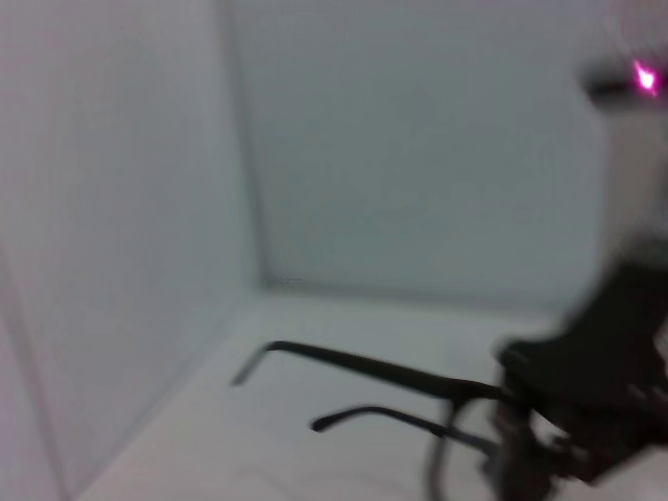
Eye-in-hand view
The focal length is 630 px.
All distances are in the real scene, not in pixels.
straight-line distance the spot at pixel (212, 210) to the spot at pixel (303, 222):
4.8 in
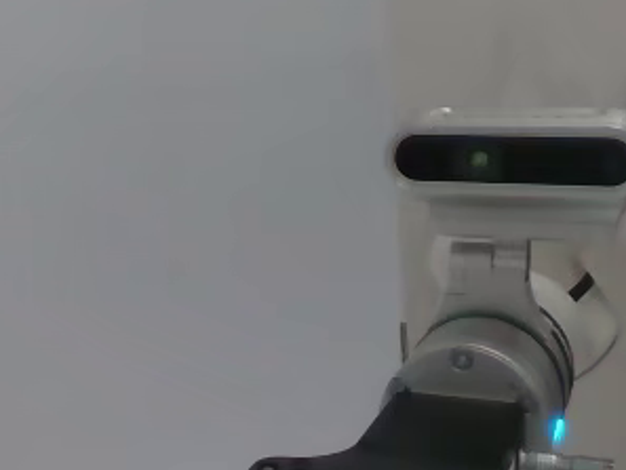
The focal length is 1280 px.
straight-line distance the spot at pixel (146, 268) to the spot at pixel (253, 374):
3.7 in
